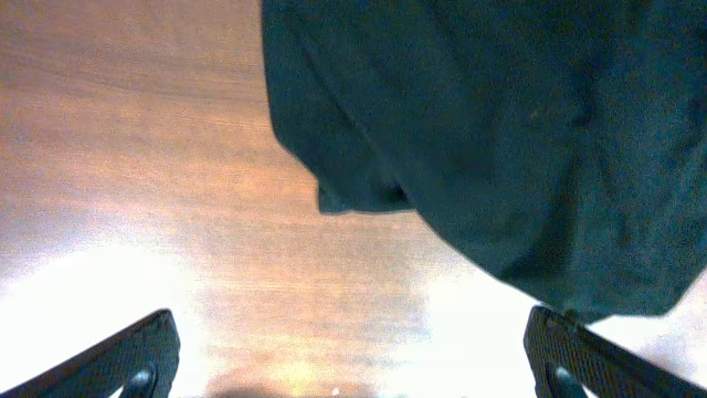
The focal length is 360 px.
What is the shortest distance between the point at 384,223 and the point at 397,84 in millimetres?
134

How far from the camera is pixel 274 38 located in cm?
31.9

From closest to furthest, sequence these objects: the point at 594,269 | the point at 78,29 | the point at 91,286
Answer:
the point at 78,29 → the point at 91,286 → the point at 594,269

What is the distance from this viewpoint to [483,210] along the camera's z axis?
0.356 m

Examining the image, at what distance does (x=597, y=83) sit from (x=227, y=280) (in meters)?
0.417

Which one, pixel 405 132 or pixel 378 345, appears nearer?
pixel 405 132

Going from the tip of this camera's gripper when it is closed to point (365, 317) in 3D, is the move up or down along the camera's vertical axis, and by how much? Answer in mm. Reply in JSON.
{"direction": "down", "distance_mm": 89}

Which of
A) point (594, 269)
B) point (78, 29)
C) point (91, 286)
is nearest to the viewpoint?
point (78, 29)

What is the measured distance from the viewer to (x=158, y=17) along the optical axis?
0.308 m

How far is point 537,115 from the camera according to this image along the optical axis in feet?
1.159

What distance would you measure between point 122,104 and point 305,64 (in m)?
0.166

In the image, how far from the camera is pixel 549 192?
0.361 m

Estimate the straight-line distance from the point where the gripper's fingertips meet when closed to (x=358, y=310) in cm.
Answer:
28.6

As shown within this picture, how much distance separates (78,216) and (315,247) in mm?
218

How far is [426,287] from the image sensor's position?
1.229 ft

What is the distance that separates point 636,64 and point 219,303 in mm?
482

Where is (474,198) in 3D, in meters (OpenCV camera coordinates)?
(0.118, -0.001, 0.353)

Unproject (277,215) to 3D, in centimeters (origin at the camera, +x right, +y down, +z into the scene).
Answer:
(-7.3, 1.5, 34.6)

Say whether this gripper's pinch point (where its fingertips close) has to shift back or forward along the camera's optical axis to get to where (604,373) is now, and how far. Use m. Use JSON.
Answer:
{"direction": "back", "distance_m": 0.029}

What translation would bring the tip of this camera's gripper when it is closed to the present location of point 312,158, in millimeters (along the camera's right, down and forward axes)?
(-39, -72, 243)

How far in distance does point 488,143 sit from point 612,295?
207 millimetres

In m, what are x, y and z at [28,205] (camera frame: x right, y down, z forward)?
(-0.294, 0.005, 0.320)

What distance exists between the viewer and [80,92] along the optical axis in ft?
1.018

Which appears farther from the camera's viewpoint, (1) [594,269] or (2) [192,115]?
(1) [594,269]

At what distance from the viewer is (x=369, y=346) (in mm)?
378

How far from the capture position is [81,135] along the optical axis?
315 mm

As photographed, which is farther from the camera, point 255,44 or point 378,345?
point 378,345
